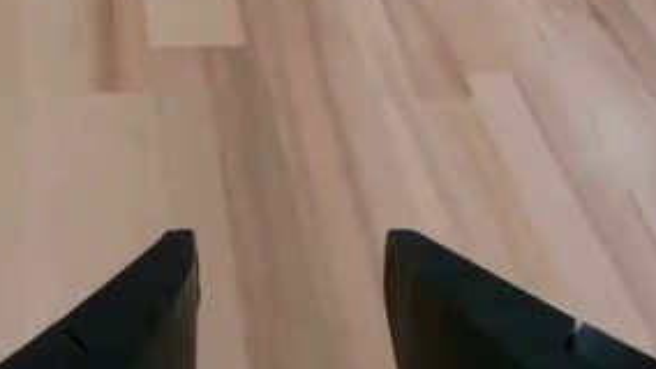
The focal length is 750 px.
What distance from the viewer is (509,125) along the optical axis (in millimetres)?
332

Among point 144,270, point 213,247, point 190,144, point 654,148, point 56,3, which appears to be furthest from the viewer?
point 654,148

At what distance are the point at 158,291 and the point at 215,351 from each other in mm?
164

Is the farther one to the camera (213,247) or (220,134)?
(220,134)

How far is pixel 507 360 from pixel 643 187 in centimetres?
27.9

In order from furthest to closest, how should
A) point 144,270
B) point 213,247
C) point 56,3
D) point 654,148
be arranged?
point 654,148 > point 56,3 > point 213,247 > point 144,270

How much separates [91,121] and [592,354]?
0.237 meters

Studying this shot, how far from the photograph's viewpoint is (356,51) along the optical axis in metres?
0.336

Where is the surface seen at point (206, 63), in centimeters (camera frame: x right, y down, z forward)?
(-5.1, -5.1, 31.0)

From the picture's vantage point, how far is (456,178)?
306 mm

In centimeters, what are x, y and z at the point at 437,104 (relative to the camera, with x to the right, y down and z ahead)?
(4.6, -3.5, 32.9)

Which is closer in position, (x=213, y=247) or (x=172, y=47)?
(x=213, y=247)

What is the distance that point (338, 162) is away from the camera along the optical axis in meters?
0.297

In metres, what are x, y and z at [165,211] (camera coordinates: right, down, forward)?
(-0.058, 0.009, 0.263)

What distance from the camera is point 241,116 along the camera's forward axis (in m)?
0.298

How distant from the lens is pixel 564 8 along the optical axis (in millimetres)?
394

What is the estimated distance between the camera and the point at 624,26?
1.299 feet

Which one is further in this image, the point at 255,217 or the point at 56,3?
the point at 56,3

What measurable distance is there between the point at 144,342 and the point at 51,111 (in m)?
0.229

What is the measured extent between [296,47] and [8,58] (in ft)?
0.403

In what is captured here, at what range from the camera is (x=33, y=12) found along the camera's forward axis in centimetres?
30.3

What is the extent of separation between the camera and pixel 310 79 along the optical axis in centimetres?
32.0

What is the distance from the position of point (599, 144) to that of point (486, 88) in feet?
0.172
